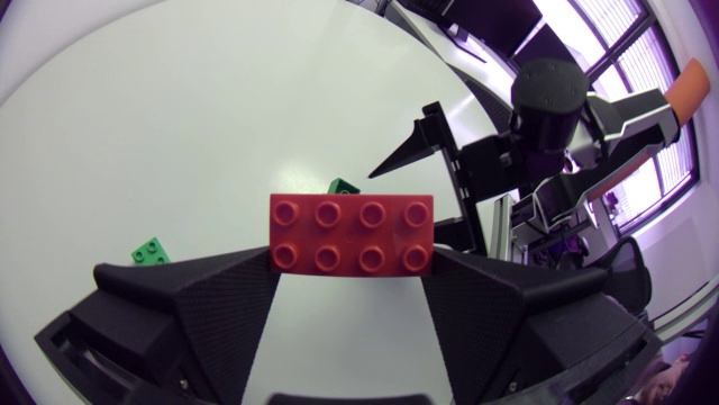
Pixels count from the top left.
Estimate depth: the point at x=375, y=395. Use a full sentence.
Relative to the camera, the point at x=375, y=395 sits at a depth of 8.0 in.

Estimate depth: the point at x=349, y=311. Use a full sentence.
Relative to the camera, the point at x=349, y=311 sits at a depth of 9.6 in.

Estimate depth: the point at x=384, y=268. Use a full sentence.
Relative to the camera, the point at x=384, y=268 sits at a depth of 3.8 in.

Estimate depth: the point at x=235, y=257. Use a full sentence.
Relative to the camera, the point at x=235, y=257 sits at a depth of 3.2 in.

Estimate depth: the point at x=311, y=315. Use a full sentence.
Relative to the camera, the point at x=311, y=315 sits at a depth of 8.9 in.

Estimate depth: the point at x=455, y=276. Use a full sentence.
Relative to the camera, the point at x=455, y=276 sits at a depth of 3.1 in.

